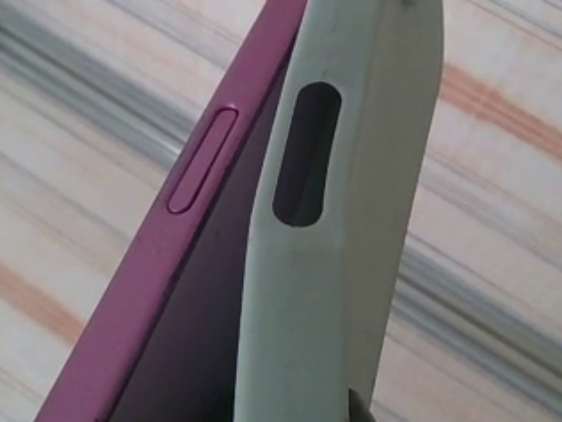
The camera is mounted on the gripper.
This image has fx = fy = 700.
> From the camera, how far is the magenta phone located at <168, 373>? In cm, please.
About 10.5 centimeters.
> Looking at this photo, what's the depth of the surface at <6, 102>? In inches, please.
About 34.5 inches.
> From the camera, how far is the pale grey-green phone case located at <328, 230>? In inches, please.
About 3.5 inches.
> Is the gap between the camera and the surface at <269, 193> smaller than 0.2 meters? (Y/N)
Y.
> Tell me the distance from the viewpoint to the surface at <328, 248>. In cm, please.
About 8.7 centimeters.
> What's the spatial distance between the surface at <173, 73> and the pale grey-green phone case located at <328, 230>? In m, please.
About 0.737 meters.
